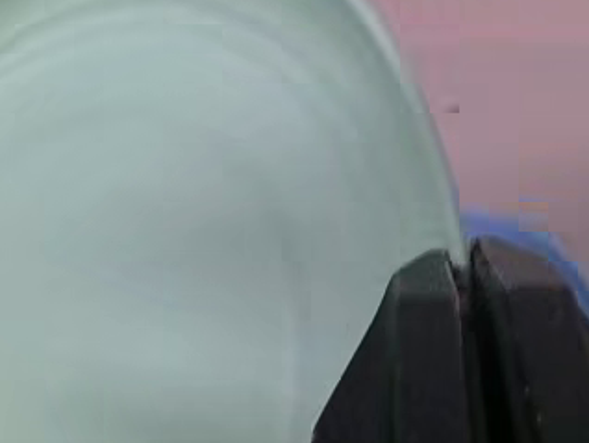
For the point at (523, 288) versus the point at (156, 362), the deeper object is the point at (156, 362).
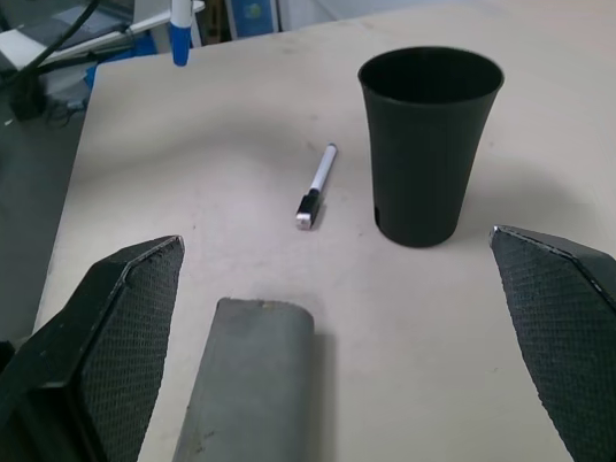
For the point at (72, 231) versus the point at (226, 412), the deeper object is the point at (72, 231).
